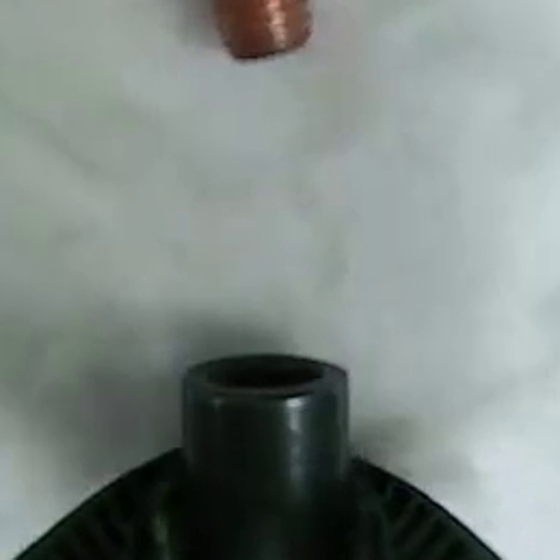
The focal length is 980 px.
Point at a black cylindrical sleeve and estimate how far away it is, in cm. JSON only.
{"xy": [267, 511], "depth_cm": 10.3}
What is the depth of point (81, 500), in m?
0.11
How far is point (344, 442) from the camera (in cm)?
10.6
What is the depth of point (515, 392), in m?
0.11
